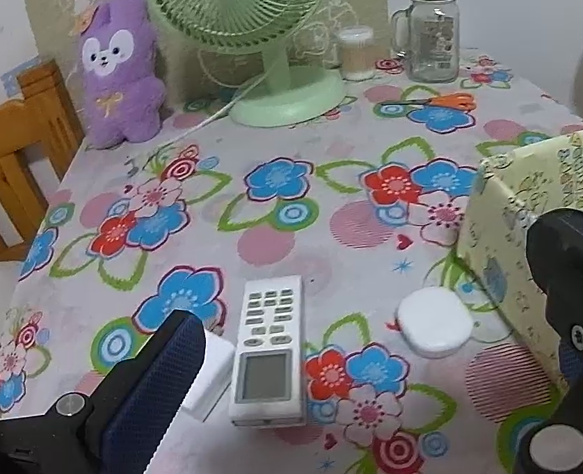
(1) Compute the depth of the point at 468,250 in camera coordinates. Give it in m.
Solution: 0.292 m
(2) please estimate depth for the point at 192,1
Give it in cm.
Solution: 41.1 cm
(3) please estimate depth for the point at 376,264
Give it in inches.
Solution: 13.4 in
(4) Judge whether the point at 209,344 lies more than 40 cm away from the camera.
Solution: Nope
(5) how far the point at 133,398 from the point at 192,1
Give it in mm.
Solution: 441 mm
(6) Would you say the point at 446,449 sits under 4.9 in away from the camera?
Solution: Nope
